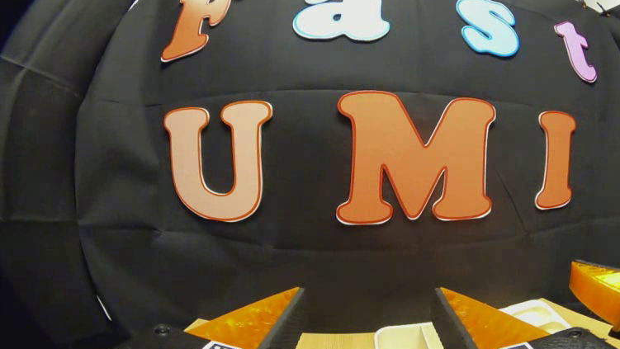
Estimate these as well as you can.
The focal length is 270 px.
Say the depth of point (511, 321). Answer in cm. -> 7.2
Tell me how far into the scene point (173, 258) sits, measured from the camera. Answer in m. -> 0.638
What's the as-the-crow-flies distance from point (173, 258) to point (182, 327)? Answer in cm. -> 29.1
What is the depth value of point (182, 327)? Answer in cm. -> 64.1
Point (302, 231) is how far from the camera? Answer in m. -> 0.569
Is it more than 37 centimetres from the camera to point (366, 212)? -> Yes
